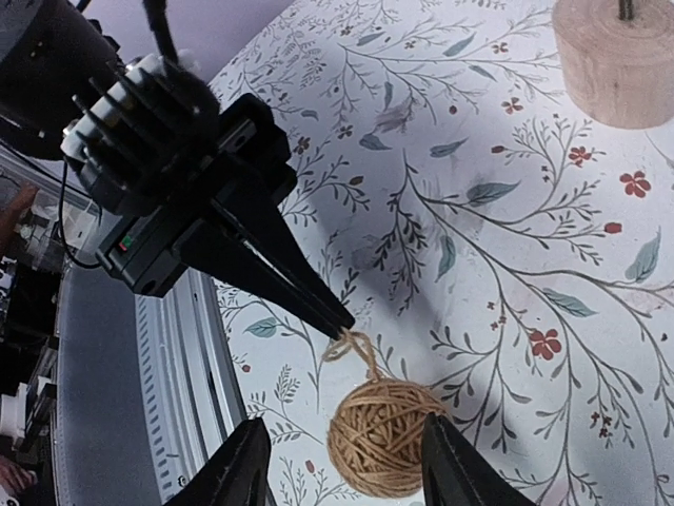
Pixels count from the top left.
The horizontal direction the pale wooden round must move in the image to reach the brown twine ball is left.
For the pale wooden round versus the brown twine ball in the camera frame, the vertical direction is up.
